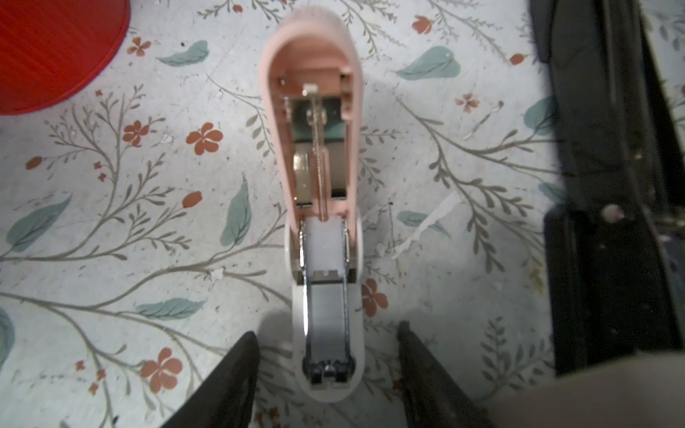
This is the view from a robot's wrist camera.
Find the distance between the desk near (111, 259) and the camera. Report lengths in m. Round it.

0.11

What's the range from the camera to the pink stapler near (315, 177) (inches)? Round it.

3

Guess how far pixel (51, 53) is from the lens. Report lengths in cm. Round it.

11

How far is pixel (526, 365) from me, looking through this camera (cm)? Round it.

9

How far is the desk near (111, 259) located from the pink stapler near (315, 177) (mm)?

102

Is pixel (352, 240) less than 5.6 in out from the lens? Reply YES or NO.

YES

